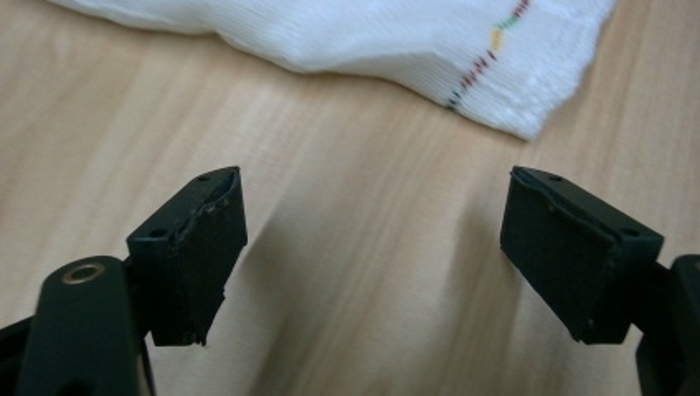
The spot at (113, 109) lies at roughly 5.0 in from the camera.
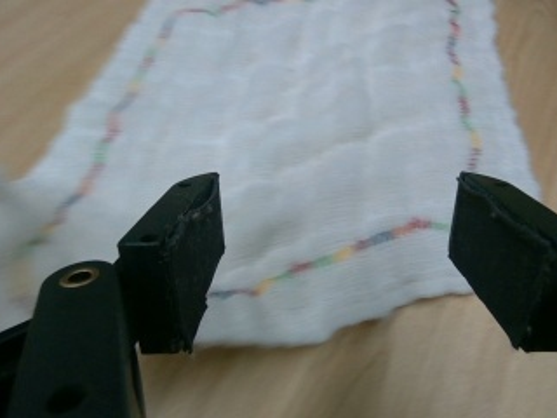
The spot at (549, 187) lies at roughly 7.3 in from the camera.
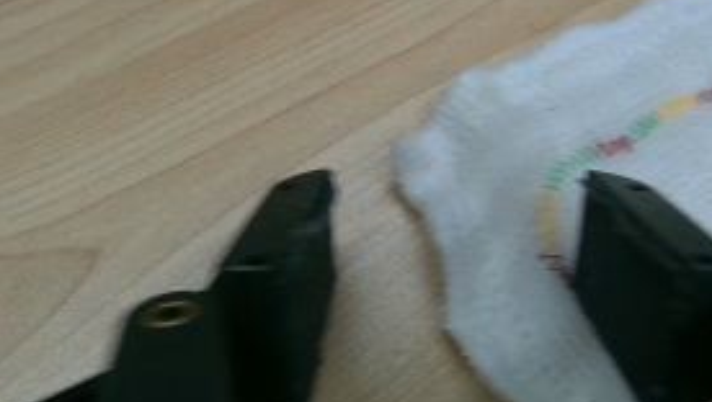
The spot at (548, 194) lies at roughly 4.6 in from the camera.
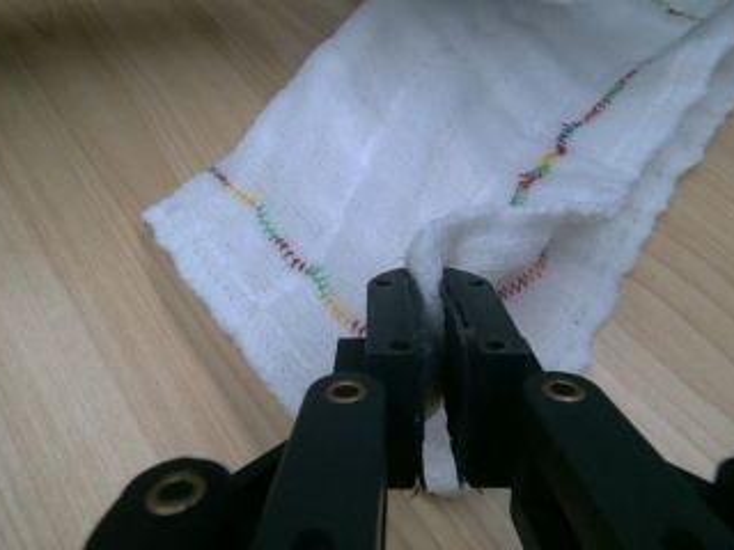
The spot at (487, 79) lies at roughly 7.6 in from the camera.
